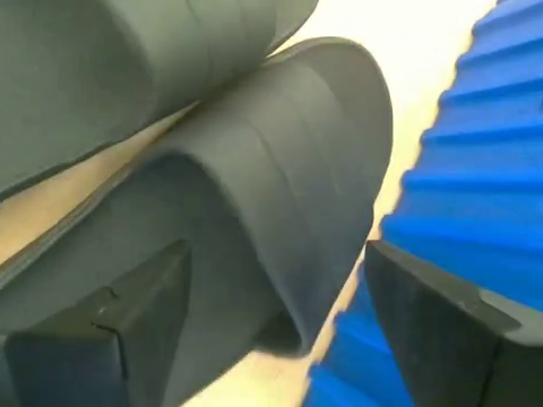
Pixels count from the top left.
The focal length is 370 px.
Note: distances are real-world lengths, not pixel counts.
What's the spatial distance between the spot at pixel (163, 18) and the spot at pixel (217, 362)?
Answer:
Around 0.129 m
Is the spot at pixel (217, 362) or is the spot at pixel (291, 242) the farther one from the camera?
Answer:
The spot at pixel (217, 362)
Which is closest to the camera between the spot at pixel (344, 261) and the spot at pixel (163, 18)?
Answer:
The spot at pixel (163, 18)
